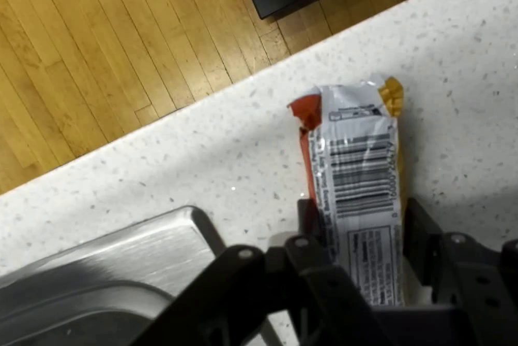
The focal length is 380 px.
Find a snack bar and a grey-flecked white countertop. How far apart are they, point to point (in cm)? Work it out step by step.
Snack bar: pixel (363, 171), depth ≈ 14.9 cm
Grey-flecked white countertop: pixel (472, 62), depth ≈ 15.8 cm
Difference across the image ≈ 6.6 cm
Depth difference = 15.8 − 14.9 = 0.9 cm
Straight-line distance = √(difference across the image² + depth difference²) = √(6.6² + 0.9²) = 6.7 cm
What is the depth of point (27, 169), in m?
1.143
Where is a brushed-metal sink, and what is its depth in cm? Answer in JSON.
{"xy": [178, 238], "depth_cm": 19.2}
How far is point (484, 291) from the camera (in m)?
0.095
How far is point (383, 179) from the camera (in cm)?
15.0
